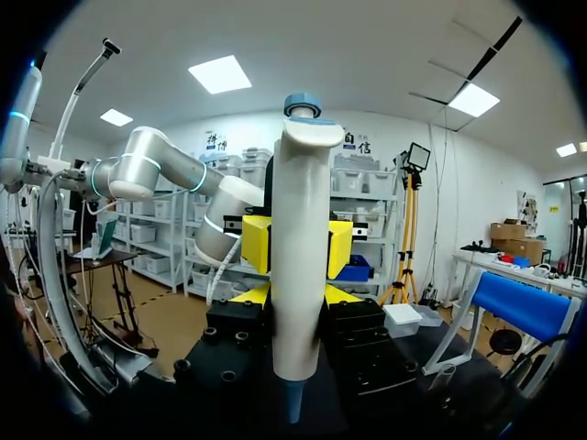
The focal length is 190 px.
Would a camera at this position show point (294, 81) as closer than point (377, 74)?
No

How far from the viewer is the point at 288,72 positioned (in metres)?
1.68

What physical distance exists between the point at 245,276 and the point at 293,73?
94.89 inches

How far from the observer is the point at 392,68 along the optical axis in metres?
1.34

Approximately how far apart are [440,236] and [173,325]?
3.35m

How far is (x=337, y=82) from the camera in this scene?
1787 millimetres

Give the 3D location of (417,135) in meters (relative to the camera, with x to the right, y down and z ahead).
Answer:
(1.716, -1.133, 2.205)

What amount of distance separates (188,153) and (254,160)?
151.3cm

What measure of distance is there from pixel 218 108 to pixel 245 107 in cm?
41.9

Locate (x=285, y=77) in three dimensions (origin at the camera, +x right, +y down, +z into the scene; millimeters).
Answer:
(-132, -1532, 1766)

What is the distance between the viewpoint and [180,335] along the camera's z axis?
122.7cm

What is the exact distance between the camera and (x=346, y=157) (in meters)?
2.31

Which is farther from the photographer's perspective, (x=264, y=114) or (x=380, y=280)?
(x=264, y=114)

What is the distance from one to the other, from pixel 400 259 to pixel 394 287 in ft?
0.87

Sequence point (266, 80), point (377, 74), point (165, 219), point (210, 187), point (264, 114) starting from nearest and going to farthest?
point (210, 187)
point (377, 74)
point (266, 80)
point (165, 219)
point (264, 114)

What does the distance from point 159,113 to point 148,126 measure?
2.178ft

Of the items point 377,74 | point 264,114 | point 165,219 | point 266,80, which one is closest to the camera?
point 377,74

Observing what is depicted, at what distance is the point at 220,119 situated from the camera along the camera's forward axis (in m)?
2.58

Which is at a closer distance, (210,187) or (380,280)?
(210,187)

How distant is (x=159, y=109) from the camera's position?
212.4 centimetres

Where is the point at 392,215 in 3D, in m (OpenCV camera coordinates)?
(1.095, 0.015, 2.055)

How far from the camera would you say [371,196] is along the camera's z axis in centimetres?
174.2

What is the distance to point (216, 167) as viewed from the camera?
1.99 metres
